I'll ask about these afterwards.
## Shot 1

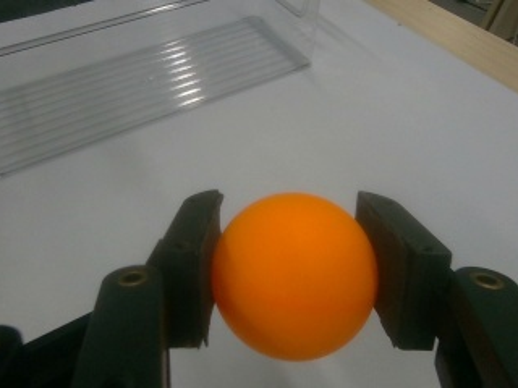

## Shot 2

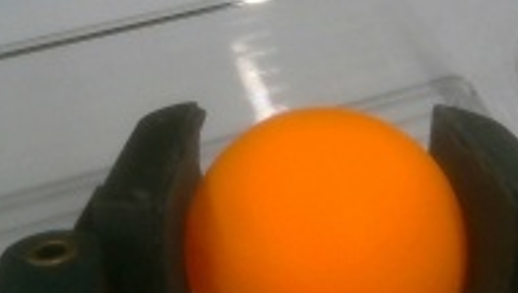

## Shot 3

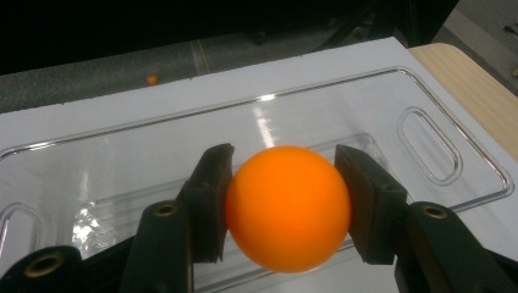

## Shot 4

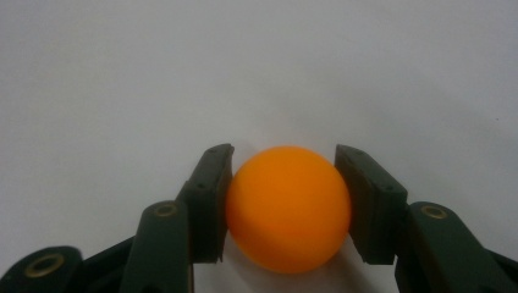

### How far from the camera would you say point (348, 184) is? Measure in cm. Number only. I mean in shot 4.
8.4

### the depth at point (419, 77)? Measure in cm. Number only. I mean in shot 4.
13.9

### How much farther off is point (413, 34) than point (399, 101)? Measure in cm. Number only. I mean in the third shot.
94.5

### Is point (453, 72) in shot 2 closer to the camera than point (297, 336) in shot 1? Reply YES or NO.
NO

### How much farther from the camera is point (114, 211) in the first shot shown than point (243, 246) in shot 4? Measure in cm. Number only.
12.6

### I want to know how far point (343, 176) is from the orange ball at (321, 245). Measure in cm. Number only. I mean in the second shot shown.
0.9

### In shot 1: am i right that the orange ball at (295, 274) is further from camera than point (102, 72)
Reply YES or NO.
NO

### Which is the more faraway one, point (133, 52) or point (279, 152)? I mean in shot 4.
point (133, 52)

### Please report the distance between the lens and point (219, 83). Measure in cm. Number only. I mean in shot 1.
26.8

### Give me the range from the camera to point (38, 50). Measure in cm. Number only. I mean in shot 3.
109.2

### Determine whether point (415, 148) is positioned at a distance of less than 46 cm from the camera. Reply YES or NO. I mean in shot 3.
YES

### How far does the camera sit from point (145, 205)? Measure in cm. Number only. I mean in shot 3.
19.9

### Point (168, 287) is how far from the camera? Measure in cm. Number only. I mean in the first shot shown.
7.1

